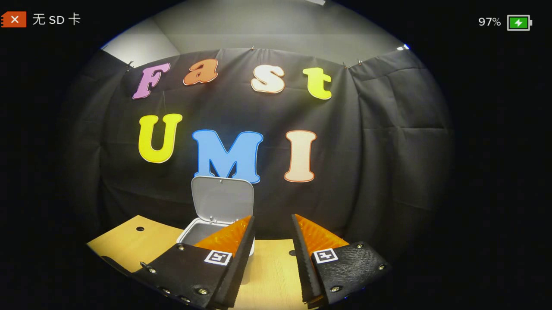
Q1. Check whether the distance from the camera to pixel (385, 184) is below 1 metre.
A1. yes

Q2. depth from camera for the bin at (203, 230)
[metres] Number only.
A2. 0.351

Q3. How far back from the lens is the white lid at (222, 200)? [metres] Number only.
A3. 0.373

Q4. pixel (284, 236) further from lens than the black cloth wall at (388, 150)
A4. yes

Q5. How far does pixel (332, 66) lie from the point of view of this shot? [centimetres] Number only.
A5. 72.6

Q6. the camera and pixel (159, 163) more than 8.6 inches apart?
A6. yes

